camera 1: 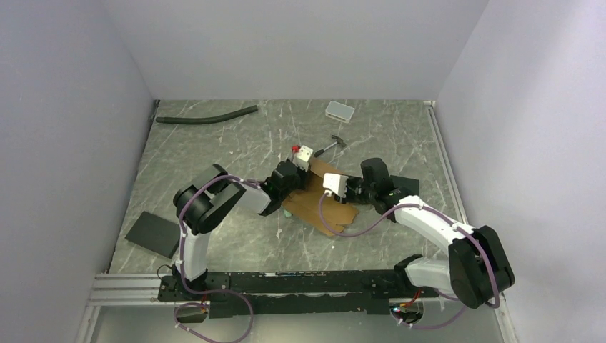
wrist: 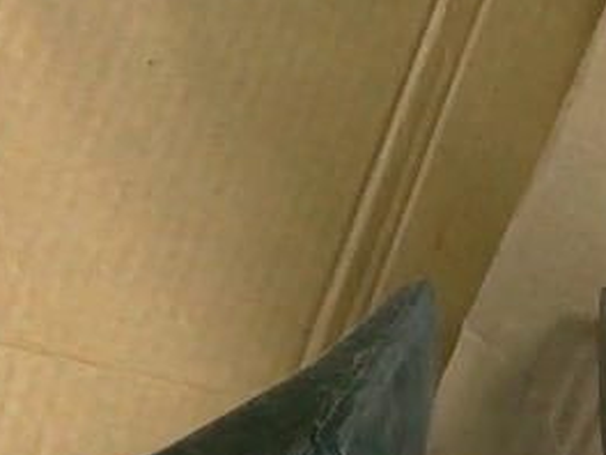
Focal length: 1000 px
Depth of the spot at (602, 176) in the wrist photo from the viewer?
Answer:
about 14.2 cm
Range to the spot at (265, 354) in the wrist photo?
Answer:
about 21.6 cm
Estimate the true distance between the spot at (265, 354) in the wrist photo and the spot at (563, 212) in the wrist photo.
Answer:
about 9.0 cm
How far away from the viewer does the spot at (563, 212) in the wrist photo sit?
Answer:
about 14.3 cm
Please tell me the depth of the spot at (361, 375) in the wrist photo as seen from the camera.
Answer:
about 10.8 cm
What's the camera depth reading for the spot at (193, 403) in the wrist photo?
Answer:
about 21.3 cm
